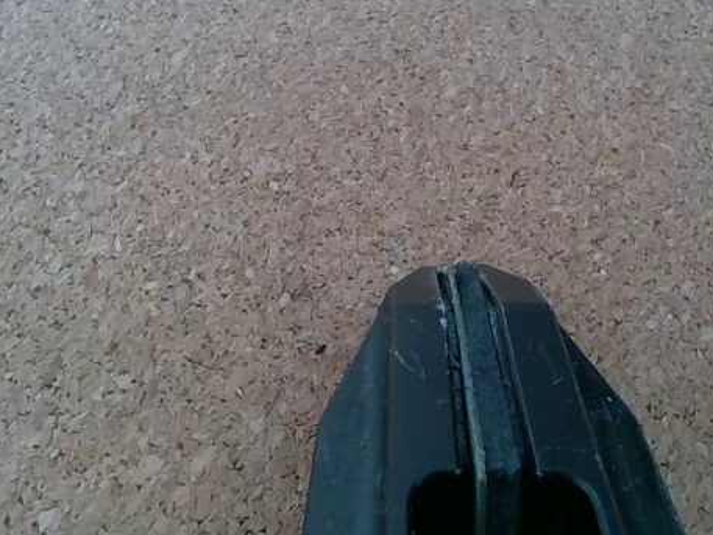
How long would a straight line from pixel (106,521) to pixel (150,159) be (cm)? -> Approximately 6.8 cm.
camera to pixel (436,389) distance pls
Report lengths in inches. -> I'd estimate 2.6 in.
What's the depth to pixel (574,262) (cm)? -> About 10.9 cm from the camera.
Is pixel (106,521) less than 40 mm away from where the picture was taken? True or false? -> false
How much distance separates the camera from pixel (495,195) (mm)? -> 117 mm, roughly.
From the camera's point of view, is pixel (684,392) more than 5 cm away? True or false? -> true
